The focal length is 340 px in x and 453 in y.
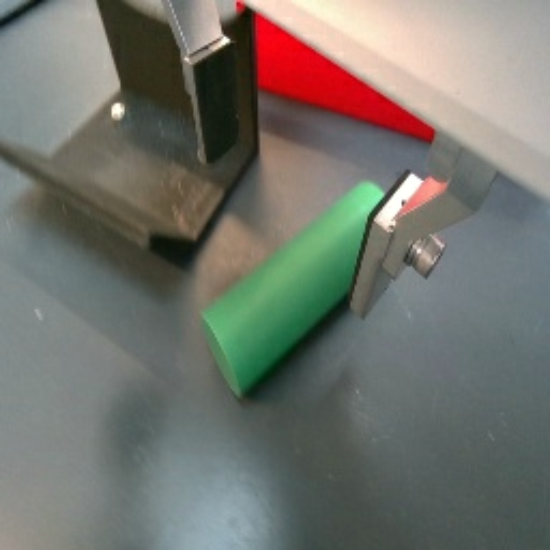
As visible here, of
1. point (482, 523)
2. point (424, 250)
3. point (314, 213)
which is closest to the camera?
point (424, 250)

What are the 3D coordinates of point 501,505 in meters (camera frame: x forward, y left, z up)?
(0.133, -0.093, -0.070)

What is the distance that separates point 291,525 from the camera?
5.18 inches

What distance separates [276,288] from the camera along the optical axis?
0.144 meters

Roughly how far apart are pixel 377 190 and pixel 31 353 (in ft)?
0.602

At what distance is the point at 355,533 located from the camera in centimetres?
13.0

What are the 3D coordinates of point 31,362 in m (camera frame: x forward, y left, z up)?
(0.164, 0.117, -0.032)

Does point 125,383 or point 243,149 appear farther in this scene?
point 243,149

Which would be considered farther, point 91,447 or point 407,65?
point 91,447

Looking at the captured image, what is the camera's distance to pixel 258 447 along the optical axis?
14.5 centimetres

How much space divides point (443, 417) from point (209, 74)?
15.5 cm

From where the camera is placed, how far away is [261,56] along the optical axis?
24.8 cm

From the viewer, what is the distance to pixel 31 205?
211 mm

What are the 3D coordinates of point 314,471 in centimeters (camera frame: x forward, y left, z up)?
(14.0, -1.9, -6.2)

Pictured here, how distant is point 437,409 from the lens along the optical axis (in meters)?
0.151

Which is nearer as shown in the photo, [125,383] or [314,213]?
[125,383]

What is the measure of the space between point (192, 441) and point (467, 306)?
0.147 m

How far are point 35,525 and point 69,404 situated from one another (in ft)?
0.120

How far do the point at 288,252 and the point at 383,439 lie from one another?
0.074 meters

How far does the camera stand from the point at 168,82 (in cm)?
22.8

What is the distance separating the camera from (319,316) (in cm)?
15.5

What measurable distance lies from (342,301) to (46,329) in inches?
6.07

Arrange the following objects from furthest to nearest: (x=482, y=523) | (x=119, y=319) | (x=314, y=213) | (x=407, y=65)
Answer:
(x=314, y=213)
(x=119, y=319)
(x=482, y=523)
(x=407, y=65)
